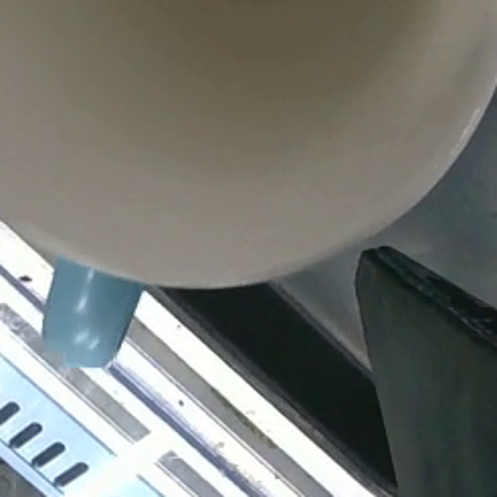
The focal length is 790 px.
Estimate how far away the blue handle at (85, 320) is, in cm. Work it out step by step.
Physical size ~ 1.4 cm
Edges: (45, 306), (126, 334)
Size in pixels = sqrt((126 - 45)**2 + (334 - 306)**2) = 86 px
Depth = focal length * physical size / size in pixels = 790 * 1.4 / 86 = 12.9 cm
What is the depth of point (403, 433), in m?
0.123
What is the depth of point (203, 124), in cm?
12.6
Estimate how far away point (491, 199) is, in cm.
20.3
